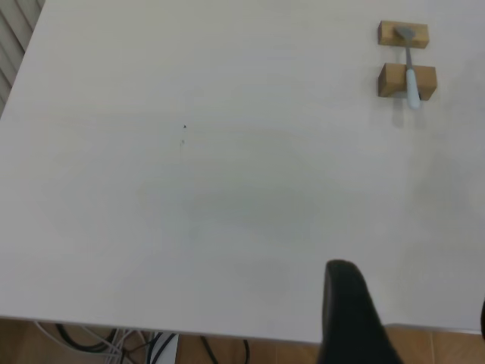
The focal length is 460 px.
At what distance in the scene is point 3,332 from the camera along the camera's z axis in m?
1.379

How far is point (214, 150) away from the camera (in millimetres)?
551

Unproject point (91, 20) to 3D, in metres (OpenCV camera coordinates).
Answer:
(-0.214, -0.229, 0.644)

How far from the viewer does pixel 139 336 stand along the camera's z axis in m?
1.353

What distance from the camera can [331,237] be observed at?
50.2 centimetres

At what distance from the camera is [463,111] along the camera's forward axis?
58.7cm

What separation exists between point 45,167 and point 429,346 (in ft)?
3.938

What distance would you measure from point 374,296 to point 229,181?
0.199 meters

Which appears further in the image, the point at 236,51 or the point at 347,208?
the point at 236,51

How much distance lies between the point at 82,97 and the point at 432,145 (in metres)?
0.433

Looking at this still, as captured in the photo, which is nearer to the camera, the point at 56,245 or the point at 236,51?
the point at 56,245

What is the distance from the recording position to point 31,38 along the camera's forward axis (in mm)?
627

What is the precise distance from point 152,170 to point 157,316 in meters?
0.166

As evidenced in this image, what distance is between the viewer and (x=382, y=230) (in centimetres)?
50.8

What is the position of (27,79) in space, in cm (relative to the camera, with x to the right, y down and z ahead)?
(-27.9, -13.7, 59.3)

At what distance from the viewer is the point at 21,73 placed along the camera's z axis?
59.7 centimetres

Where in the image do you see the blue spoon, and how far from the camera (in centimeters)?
[411,75], 56.3 centimeters

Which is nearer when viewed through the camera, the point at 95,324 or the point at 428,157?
the point at 95,324
